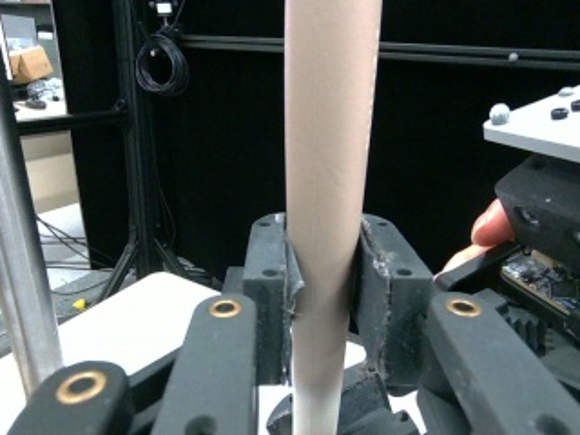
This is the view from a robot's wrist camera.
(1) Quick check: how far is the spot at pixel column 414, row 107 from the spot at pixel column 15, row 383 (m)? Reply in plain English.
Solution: The spot at pixel column 414, row 107 and the spot at pixel column 15, row 383 sit about 0.981 meters from each other.
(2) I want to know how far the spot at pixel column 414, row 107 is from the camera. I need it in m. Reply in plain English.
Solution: Measured from the camera, the spot at pixel column 414, row 107 is 1.021 meters away.
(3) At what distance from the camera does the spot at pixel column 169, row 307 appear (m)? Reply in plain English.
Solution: As far as I can tell, the spot at pixel column 169, row 307 is 0.561 meters from the camera.
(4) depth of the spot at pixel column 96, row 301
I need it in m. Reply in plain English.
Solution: The distance from the camera to the spot at pixel column 96, row 301 is 1.566 meters.
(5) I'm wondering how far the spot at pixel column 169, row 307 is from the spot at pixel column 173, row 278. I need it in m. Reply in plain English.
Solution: The real-world distance between the spot at pixel column 173, row 278 and the spot at pixel column 169, row 307 is approximately 0.102 meters.
